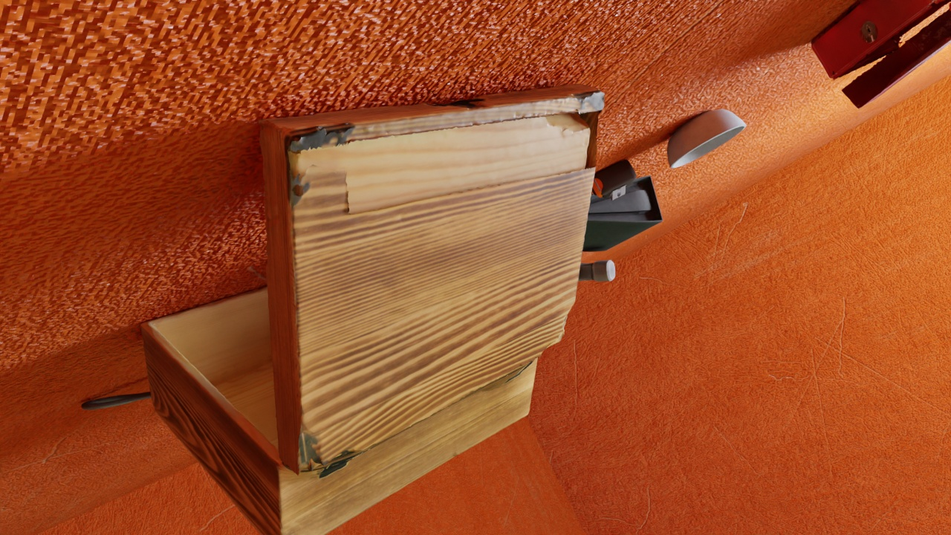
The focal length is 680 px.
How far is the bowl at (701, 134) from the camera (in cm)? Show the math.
Endpoints: (668, 162), (743, 120)
True size ≈ 11.3 cm
Size in the image = √((743 − 668)² + (162 − 120)²) = 86 px
Depth = focal length × true size / size in the image = 680 × 11.3 / 86 = 89.3 cm
